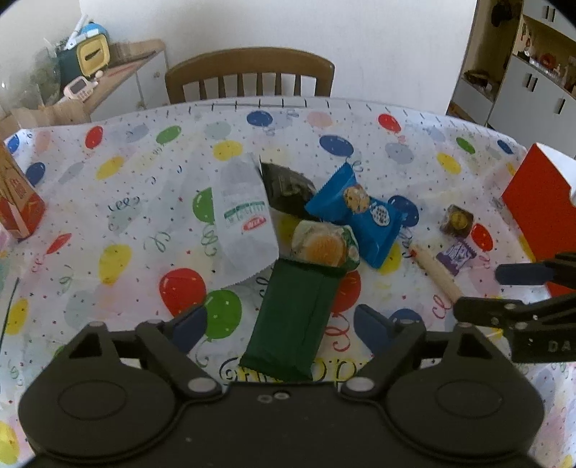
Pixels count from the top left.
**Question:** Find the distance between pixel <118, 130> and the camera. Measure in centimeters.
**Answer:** 35.7 centimetres

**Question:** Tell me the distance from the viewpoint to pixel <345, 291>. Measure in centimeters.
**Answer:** 21.2 centimetres

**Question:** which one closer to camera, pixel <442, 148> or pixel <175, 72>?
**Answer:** pixel <442, 148>

